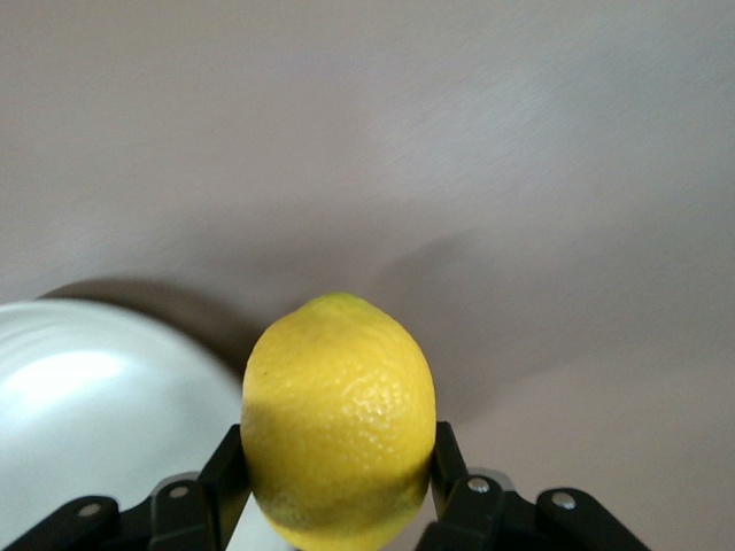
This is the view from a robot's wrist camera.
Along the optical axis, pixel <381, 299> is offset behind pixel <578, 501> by 10.9 cm.
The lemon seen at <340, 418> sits 12.0 cm from the camera.
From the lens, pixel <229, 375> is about 22.0 cm away.
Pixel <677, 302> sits 20.8 cm from the camera.
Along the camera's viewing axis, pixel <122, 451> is 22.2 cm out.
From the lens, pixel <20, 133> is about 20.3 cm away.
